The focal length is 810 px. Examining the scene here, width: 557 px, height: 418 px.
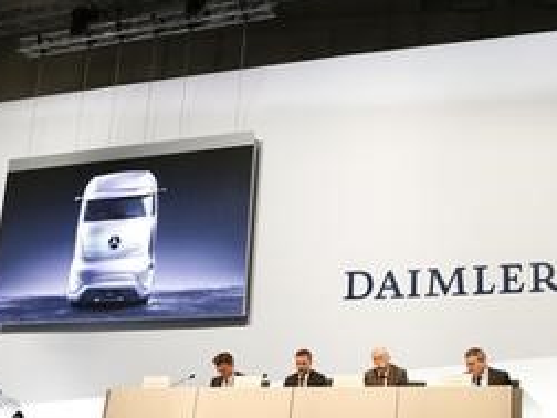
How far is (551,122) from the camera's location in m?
8.14

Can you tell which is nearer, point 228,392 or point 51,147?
point 228,392

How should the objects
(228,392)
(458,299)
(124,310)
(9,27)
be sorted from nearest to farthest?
(228,392) → (458,299) → (124,310) → (9,27)

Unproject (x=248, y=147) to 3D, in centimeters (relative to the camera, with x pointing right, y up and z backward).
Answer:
(-30, 74, -996)

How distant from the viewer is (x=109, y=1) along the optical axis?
12751 millimetres

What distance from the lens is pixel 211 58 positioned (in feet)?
41.1

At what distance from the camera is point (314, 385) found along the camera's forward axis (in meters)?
6.05

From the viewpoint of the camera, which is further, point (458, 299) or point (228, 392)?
point (458, 299)

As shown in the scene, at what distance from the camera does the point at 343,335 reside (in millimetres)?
8801

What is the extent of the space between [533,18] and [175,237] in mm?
5451

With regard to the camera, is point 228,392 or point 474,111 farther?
point 474,111

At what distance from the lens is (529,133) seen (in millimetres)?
8238

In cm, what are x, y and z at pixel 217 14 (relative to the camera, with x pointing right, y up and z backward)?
(-77, 268, -1163)

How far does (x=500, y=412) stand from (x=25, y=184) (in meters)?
8.38

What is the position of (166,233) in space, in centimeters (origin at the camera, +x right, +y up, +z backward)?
(-126, -29, -1040)

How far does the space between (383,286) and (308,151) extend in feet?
6.29

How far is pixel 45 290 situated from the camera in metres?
11.1

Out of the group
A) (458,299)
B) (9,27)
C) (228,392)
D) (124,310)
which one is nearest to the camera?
(228,392)

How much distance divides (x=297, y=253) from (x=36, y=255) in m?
3.78

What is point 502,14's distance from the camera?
10.7 metres

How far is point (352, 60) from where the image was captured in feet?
31.7

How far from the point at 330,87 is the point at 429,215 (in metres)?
2.10

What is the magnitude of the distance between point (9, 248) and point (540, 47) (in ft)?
23.9
